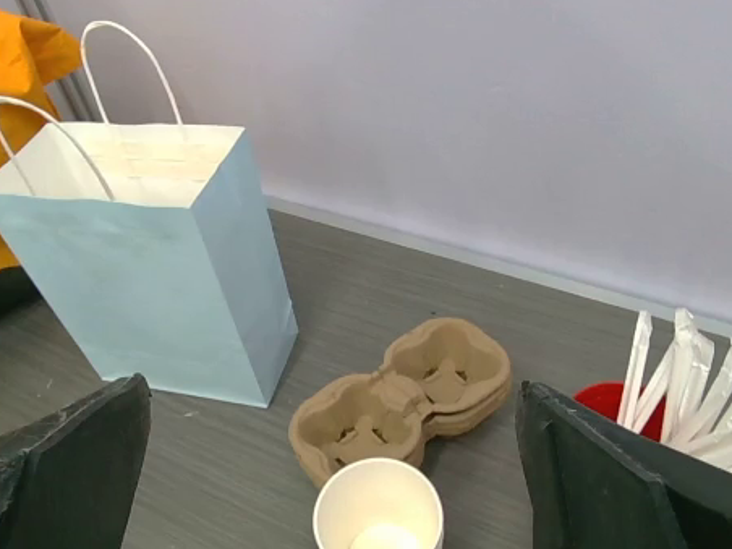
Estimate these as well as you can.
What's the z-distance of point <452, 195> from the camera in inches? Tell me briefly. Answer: Looks like 30.9in.
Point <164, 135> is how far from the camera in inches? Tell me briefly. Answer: About 22.9in from the camera.
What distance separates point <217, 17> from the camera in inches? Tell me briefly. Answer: Roughly 30.8in.
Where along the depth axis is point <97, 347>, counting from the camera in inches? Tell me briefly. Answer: Maybe 26.2in.
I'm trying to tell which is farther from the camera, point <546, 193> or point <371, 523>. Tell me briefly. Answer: Farther: point <546, 193>
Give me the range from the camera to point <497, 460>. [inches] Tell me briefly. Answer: 23.5in.
